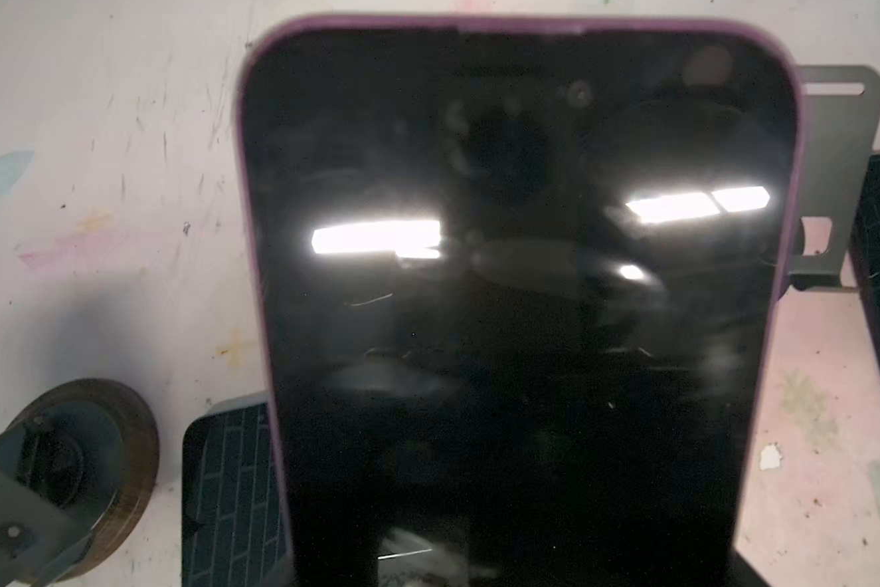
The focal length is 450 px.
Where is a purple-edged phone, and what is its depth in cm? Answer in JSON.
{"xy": [521, 188], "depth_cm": 5.7}
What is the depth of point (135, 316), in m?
0.267
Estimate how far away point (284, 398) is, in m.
0.063
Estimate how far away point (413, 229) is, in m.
0.058
